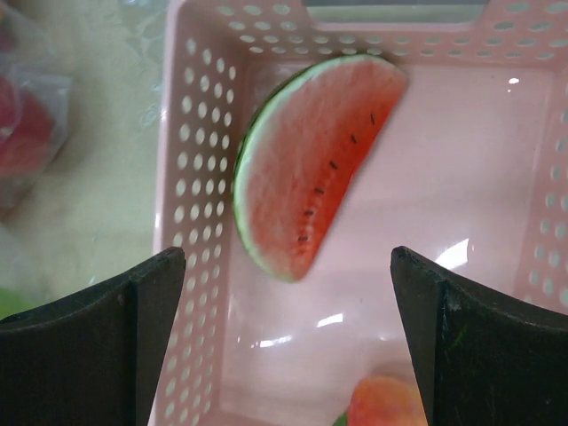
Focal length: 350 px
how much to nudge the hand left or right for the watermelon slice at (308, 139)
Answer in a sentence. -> The left-right offset of the watermelon slice at (308, 139) with respect to the end effector is 1.2 cm right.
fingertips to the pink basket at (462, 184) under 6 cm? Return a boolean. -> False
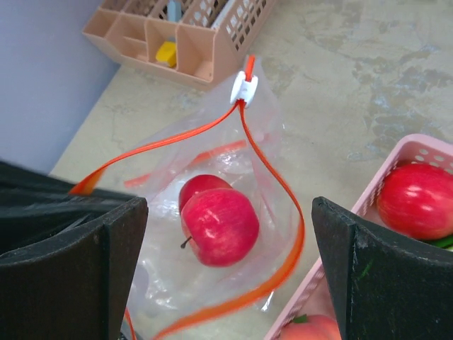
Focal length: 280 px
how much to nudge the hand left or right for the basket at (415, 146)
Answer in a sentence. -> The left-right offset of the basket at (415, 146) with respect to the end effector is 18.9 cm right.
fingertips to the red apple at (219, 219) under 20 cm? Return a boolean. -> True
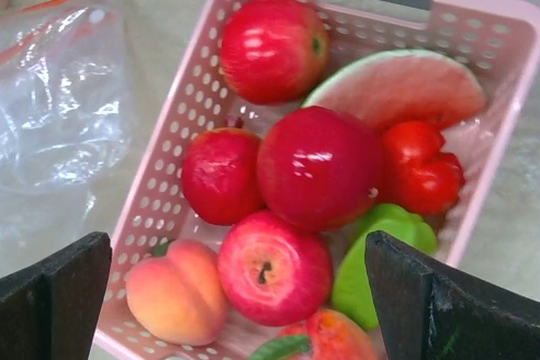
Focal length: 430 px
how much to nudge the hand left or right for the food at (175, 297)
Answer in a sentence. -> The left-right offset of the food at (175, 297) with respect to the end effector is 4.3 cm left.
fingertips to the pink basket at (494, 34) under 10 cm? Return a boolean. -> False
